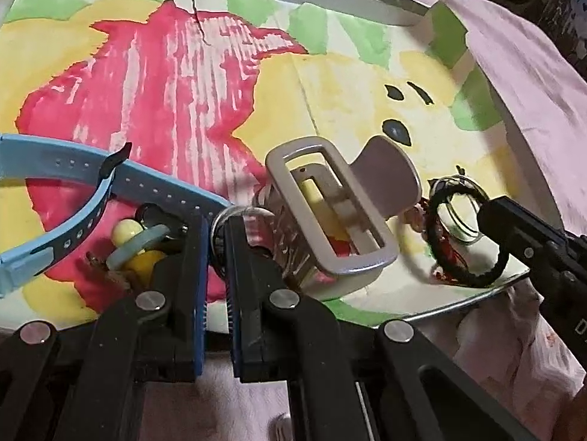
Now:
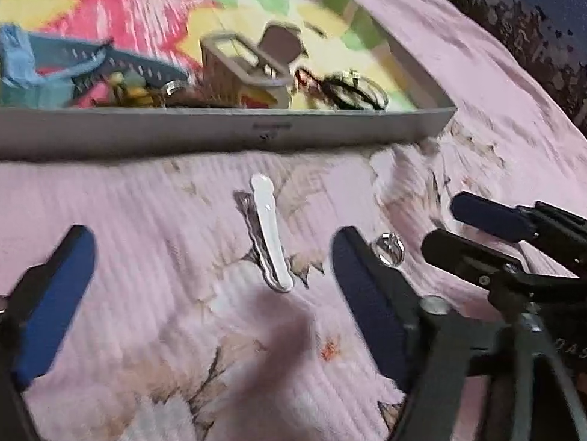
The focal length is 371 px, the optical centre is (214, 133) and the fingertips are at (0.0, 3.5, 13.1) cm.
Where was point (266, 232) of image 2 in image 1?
out of view
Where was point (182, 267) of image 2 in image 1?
out of view
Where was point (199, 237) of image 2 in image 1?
out of view
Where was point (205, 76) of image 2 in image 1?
[269, 202]
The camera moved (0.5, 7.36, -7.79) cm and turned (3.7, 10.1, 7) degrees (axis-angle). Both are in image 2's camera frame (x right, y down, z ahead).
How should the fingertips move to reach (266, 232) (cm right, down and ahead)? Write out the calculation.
Same point in image 1: out of view, so can't triangulate
Depth ~ 15.1 cm
Right of the camera ~ 2.2 cm
Down from the camera ~ 4.2 cm
From the fingertips = (right, down, depth) - fingertips = (2.2, 4.2, 15.1) - (0.0, 3.5, 13.1) = (2.2, 0.7, 2.0) cm
Between the fingers? no
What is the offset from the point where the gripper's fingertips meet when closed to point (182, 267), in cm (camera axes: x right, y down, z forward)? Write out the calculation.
Same point in image 1: out of view, so can't triangulate
Depth ~ 12.9 cm
Right of the camera ~ -1.2 cm
Down from the camera ~ 4.9 cm
From the fingertips = (right, down, depth) - fingertips = (-1.2, 4.9, 12.9) - (0.0, 3.5, 13.1) = (-1.2, 1.4, -0.2) cm
Between the fingers? maybe
